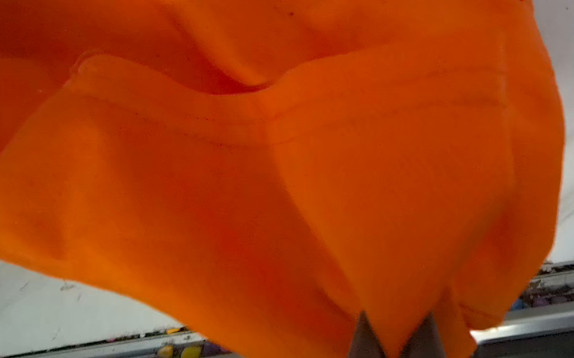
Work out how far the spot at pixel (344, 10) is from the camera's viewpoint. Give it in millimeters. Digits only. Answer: 187
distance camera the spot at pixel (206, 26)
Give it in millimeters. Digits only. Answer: 202
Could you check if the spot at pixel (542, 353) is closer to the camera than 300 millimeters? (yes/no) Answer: yes
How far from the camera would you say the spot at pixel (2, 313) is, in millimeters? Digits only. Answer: 310
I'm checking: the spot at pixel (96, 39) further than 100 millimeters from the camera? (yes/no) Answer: yes
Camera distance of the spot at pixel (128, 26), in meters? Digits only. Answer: 0.223
